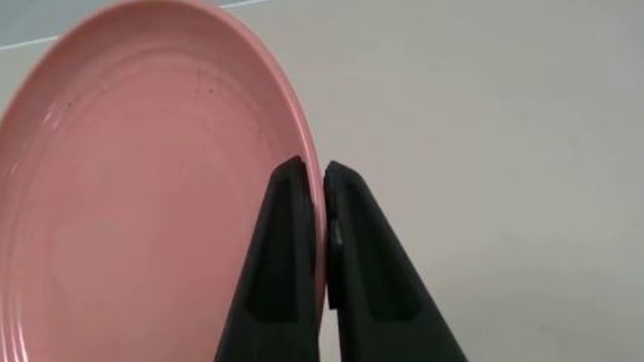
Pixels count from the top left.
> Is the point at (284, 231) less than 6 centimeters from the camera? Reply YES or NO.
NO
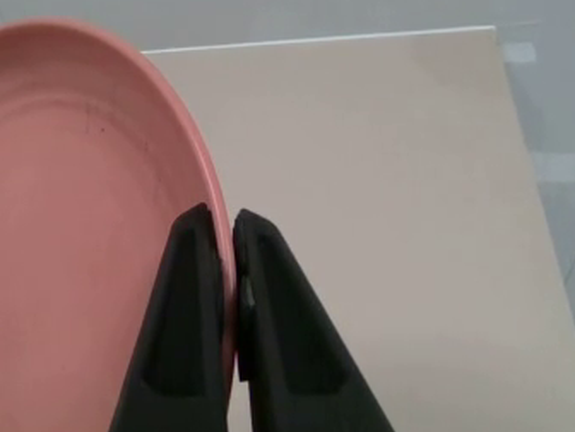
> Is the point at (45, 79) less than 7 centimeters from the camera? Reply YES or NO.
NO
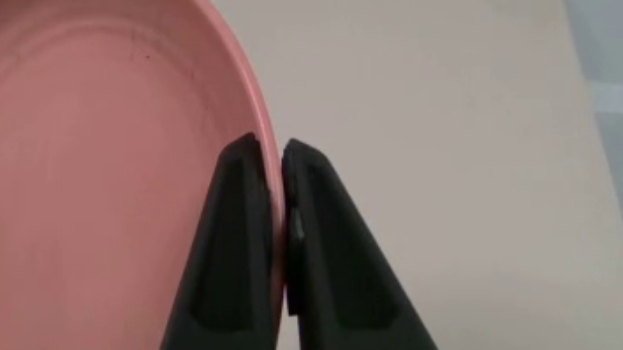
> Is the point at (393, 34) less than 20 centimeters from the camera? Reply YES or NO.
NO
